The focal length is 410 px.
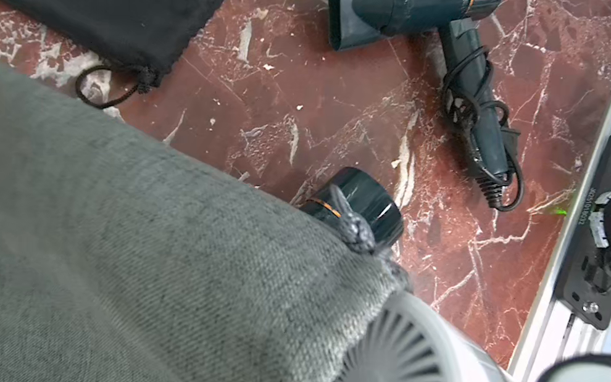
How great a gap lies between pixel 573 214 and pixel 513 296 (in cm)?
12.0

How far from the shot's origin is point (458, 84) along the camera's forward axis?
1.236ft

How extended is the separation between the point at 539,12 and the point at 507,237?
243 mm

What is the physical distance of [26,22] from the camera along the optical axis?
278 mm

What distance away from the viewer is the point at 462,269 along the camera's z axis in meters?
0.396

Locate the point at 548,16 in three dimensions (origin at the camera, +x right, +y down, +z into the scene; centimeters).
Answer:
(27.2, -18.3, 47.7)

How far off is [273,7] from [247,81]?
68 mm

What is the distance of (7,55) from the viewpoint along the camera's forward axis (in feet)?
0.892

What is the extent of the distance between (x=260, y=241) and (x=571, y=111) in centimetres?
47.7

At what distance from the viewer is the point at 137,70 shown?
27.8 cm

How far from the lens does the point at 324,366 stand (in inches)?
3.73

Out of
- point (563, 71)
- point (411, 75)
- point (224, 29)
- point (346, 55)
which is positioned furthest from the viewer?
point (563, 71)

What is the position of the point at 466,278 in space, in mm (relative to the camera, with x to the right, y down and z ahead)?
(150, 76, 397)

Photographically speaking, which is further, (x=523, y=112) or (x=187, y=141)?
(x=523, y=112)

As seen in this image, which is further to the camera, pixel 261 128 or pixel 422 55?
pixel 422 55

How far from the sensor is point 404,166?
0.384m

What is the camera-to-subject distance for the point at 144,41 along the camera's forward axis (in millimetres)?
280
